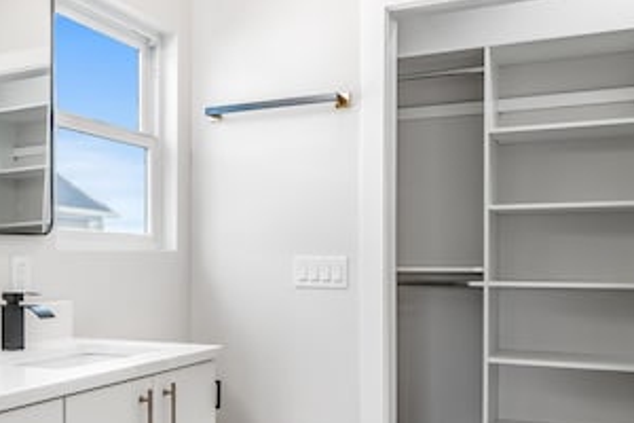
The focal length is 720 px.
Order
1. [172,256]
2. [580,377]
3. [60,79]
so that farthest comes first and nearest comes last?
1. [580,377]
2. [172,256]
3. [60,79]

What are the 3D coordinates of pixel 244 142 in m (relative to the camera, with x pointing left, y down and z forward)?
(0.30, -0.28, 2.92)

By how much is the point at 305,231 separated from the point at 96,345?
1.03m

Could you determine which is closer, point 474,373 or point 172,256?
point 172,256

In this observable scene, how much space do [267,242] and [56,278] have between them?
0.93 meters

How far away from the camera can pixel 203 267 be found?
2.95 m

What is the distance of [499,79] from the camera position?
11.8 ft

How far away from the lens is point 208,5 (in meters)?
3.04

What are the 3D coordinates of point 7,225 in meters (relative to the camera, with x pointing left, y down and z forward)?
(0.89, 0.04, 1.97)

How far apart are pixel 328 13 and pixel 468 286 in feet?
5.00

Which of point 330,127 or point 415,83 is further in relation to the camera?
point 415,83

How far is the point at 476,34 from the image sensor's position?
3531 mm

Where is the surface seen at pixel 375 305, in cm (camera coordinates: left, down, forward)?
(-20, 35, 267)

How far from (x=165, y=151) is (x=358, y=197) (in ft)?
2.66

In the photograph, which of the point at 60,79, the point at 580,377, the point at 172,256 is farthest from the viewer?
the point at 580,377

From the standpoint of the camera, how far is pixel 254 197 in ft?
9.46

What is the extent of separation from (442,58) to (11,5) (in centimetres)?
219

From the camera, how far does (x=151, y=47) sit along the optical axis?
2.94 metres

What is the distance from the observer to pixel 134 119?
285 cm

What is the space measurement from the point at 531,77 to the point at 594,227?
2.49 ft

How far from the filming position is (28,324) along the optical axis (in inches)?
77.8

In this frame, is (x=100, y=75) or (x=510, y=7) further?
(x=510, y=7)

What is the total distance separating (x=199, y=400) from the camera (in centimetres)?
189
